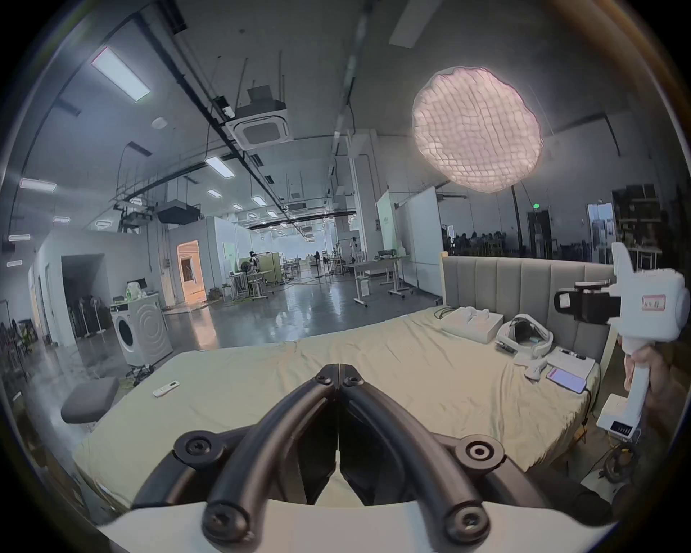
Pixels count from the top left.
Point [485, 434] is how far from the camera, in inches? 13.0 in.
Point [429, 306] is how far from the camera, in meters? Depth: 2.863 m.
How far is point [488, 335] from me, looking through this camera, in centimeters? It's roughly 74.8 cm from the lens.
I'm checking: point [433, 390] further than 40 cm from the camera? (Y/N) Y
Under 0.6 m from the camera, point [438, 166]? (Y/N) N
